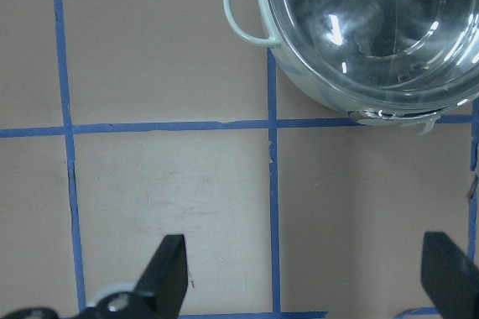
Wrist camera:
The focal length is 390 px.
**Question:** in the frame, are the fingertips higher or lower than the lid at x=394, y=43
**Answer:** lower

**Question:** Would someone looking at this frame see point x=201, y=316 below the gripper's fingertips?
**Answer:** yes

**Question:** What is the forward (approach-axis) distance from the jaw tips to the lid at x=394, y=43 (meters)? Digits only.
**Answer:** 0.240

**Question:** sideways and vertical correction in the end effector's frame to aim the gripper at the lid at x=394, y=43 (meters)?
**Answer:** 0.097 right, 0.092 up

